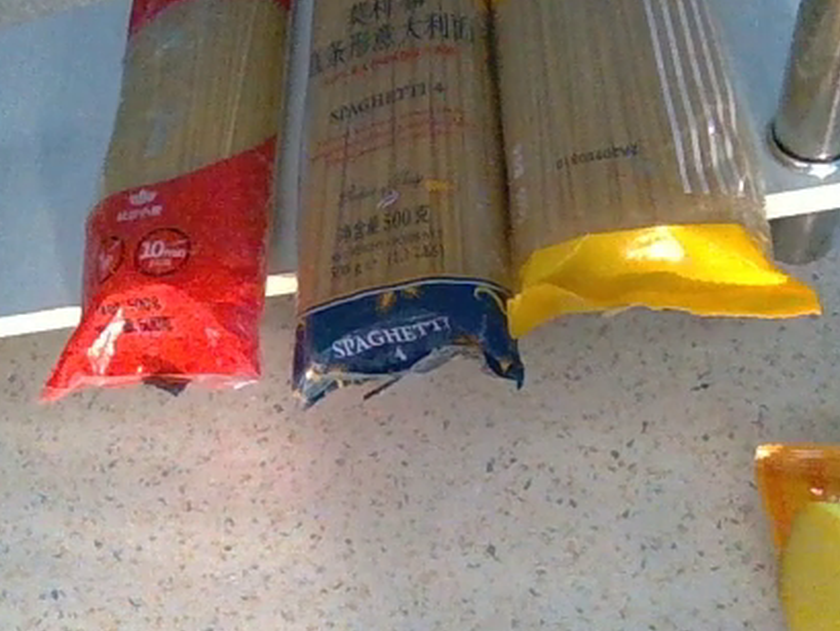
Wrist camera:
1. If the yellow pack at (611, 56) slid straight toward the gripper, which way would it move across this image, right or left?
Left
2. If the red pack at (192, 138) were moved halfway toward the dark blue pack at (399, 120), would it then be right of the dark blue pack at (399, 120) in the camera's view?
No
3. Mirror the photo across its vertical centre line. From the yellow pack at (611, 56), which way is the red pack at (192, 138) now, right or left?
Right
